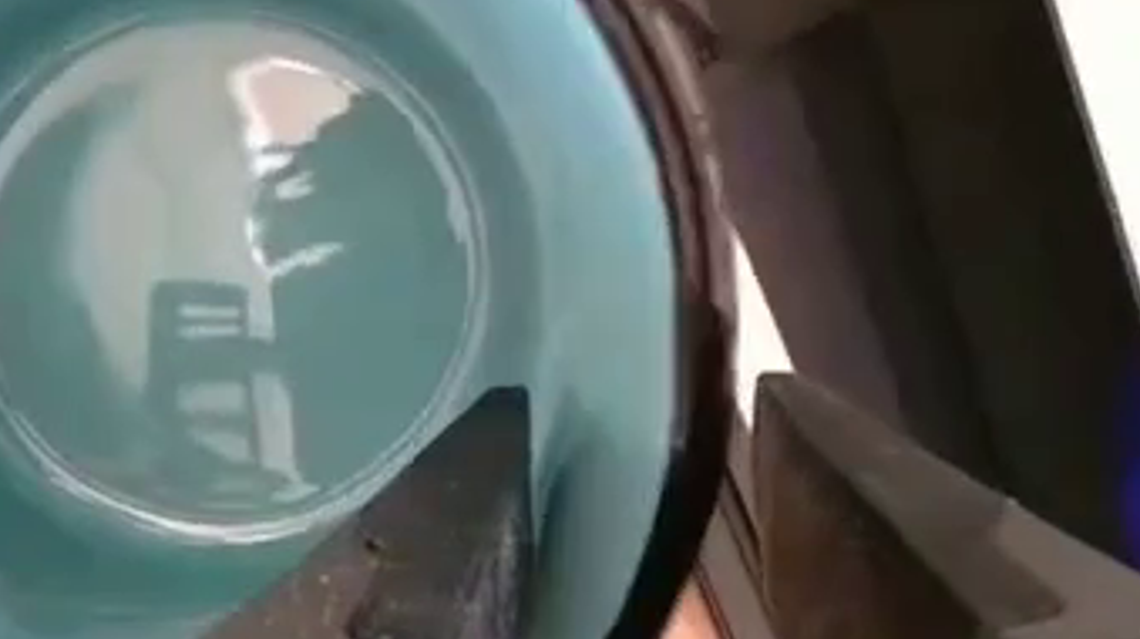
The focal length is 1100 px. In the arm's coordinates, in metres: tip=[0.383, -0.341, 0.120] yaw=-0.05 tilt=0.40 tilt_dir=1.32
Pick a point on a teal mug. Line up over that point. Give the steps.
Teal mug: at (75, 129)
Spot straight below the gripper: (627, 452)
Gap right in the picture: about -0.066 m
Gap up in the picture: about 0.037 m
Picture right, in the arm's axes = (cos(yaw), sin(yaw)) = (cos(-0.05), sin(-0.05)) = (0.999, -0.050)
Picture up, in the arm's axes = (-sin(yaw), cos(yaw)) = (0.050, 0.999)
Move = gap right * picture right + gap up * picture up = -0.066 * (0.999, -0.050) + 0.037 * (0.050, 0.999) = (-0.064, 0.040) m
Goal = tip + move = (0.383, -0.341) + (-0.064, 0.040) = (0.319, -0.301) m
Length of the move = sqrt((-0.064)^2 + 0.040^2) = 0.075 m
Lined up before the move (within 0.02 m)? 0.075 >= 0.02, so no
